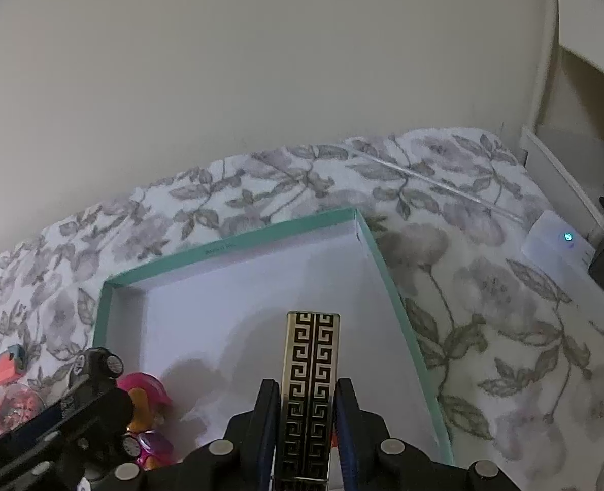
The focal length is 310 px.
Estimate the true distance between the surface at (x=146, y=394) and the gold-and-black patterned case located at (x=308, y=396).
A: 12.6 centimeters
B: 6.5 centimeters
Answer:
A: 12.6 centimeters
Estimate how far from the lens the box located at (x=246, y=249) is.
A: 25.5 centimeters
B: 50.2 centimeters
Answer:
A: 25.5 centimeters
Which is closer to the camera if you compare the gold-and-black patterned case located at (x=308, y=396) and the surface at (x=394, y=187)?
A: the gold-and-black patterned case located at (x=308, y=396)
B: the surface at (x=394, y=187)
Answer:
A: the gold-and-black patterned case located at (x=308, y=396)
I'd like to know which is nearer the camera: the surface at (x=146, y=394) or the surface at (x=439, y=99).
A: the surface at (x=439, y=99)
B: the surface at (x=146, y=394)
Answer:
B: the surface at (x=146, y=394)
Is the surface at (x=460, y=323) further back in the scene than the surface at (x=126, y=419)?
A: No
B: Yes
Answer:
B: Yes
